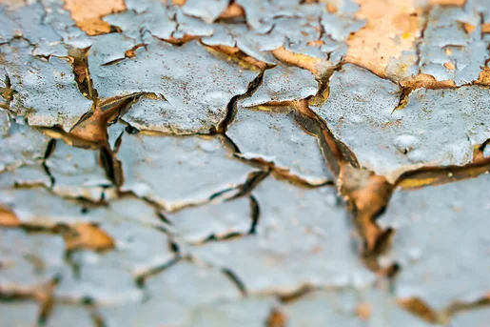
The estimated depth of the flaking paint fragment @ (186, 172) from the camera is 10.7 centimeters.
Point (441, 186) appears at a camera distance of 10.7 centimeters.
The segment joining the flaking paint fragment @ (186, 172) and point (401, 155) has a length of 3.0 centimeters.
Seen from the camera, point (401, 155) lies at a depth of 11.0 centimeters.
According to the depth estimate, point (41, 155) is 10.7 centimeters from the camera.
